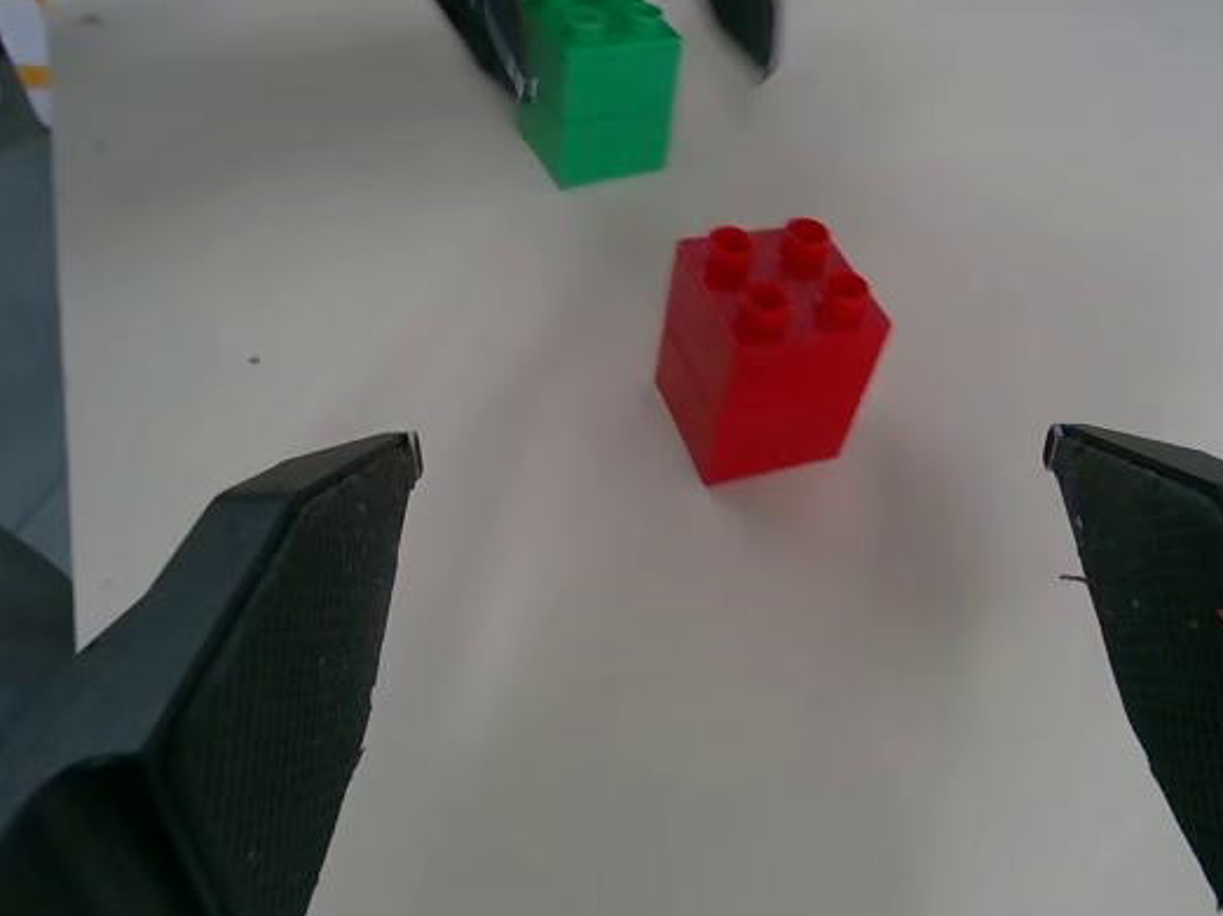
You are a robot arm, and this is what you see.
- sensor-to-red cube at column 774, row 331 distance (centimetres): 15.9
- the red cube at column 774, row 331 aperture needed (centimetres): 4.7
